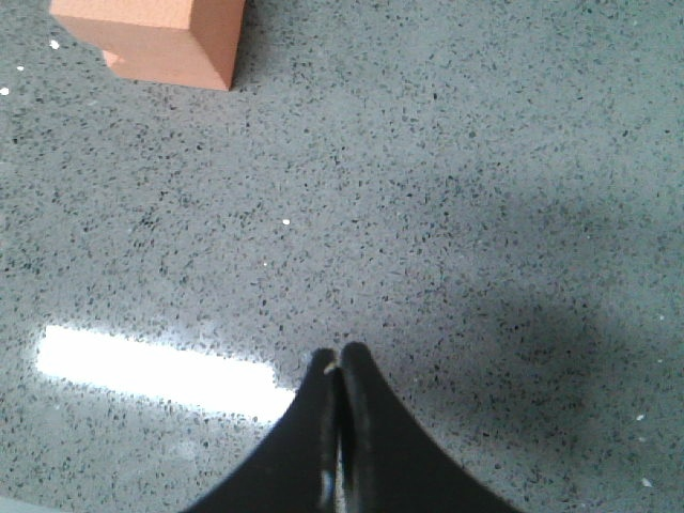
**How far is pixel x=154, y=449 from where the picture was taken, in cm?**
25.2

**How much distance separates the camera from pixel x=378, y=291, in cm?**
25.7

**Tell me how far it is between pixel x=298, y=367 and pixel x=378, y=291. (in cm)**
5.3

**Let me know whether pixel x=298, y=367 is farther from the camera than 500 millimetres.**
No.

